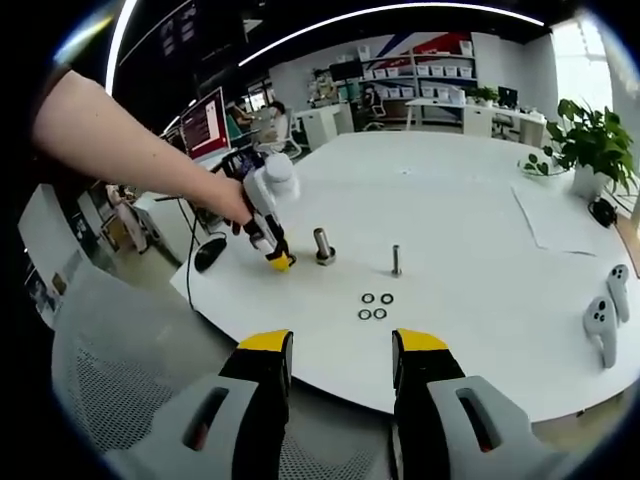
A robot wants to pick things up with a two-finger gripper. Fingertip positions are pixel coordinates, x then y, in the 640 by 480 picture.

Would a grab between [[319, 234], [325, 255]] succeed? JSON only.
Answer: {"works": true}

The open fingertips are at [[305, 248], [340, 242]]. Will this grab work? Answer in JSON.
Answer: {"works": true}

